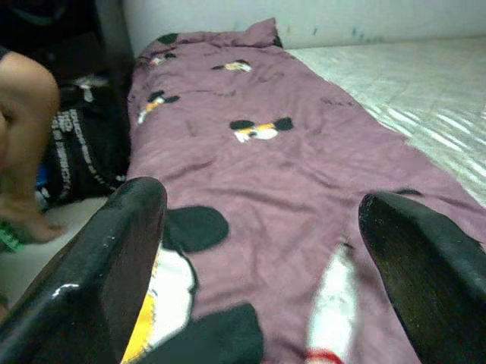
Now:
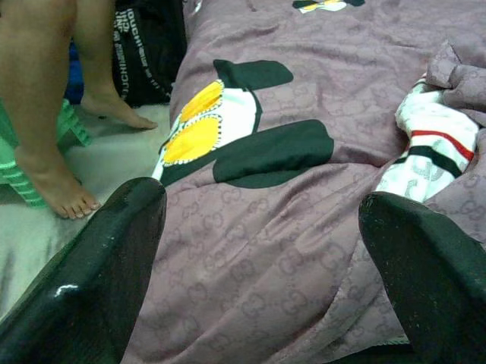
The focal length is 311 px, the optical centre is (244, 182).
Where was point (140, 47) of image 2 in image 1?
[83, 145]
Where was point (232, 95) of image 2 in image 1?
[167, 262]
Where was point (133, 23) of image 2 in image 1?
[76, 123]
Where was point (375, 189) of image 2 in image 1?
out of view
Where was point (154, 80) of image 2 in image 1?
[98, 176]
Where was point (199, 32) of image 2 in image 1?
[140, 157]
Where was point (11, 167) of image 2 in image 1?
out of view
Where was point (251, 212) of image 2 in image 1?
out of view
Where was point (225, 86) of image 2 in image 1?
[161, 246]
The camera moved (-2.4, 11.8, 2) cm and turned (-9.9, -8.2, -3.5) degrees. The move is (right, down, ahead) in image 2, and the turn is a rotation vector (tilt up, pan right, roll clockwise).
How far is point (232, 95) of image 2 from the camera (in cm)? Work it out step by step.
Same point in image 1: (167, 262)
Lens distortion: small
Corrected for the turn = (167, 262) rotated by (9.9, 8.2, 3.5) degrees = (212, 202)
Shift in y = 202 - 95 = 107 px
Pixels from centre = 202 - 182 = 20 px
Depth = (focal length × move down - pixels from centre × move ahead) / shift = (311 × 11.8 - 20 × 2) / 107 = (3669.8 - 40) / 107 = 3629.8 / 107 = 33.9 cm
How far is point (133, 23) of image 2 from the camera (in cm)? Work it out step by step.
Same point in image 1: (76, 123)
Lens distortion: small
Corrected for the turn = (76, 123) rotated by (9.9, 8.2, 3.5) degrees = (128, 62)
Shift in y = 62 - 23 = 39 px
Pixels from centre = 62 - 182 = -120 px
Depth = (focal length × move down - pixels from centre × move ahead) / shift = (311 × 11.8 - (-120) × 2) / 39 = (3669.8 - (-240)) / 39 = 3909.8 / 39 = 100.3 cm
